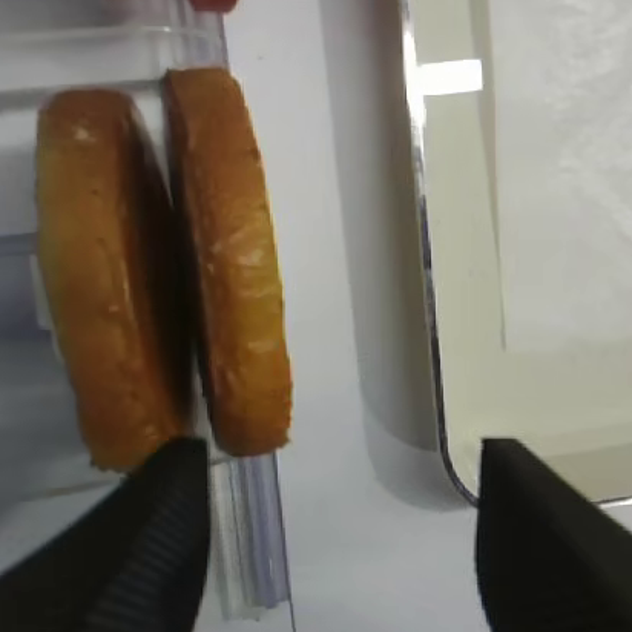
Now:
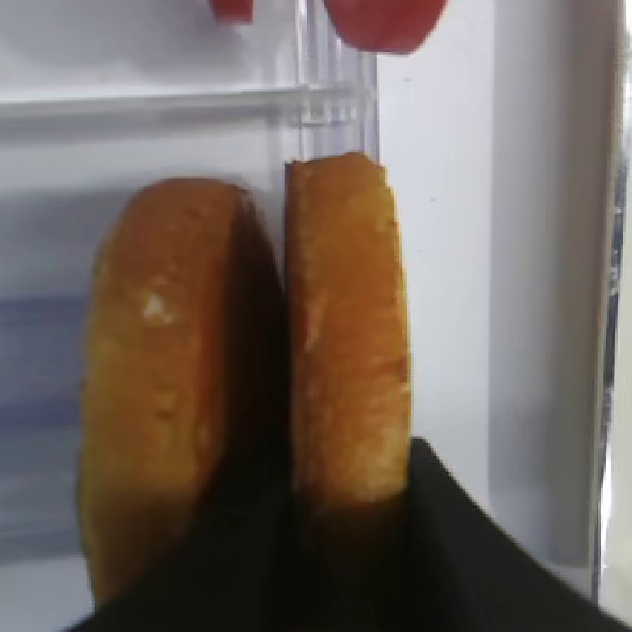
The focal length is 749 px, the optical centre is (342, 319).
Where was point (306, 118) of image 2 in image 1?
hidden
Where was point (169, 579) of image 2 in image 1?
on the gripper
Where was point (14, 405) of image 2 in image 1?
out of view
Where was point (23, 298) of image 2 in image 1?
out of view
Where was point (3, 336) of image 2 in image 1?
out of view
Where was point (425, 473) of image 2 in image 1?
on the gripper
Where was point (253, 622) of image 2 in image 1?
on the gripper
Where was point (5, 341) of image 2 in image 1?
out of view
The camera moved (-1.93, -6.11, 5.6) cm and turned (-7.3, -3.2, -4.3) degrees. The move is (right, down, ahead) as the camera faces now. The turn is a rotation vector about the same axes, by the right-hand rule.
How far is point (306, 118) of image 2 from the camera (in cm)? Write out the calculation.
In image 1: hidden, so can't triangulate
Depth ≈ 18.3 cm
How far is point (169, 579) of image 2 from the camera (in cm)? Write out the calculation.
In image 1: it moves with the camera, so can't triangulate
Depth ≈ 7.6 cm
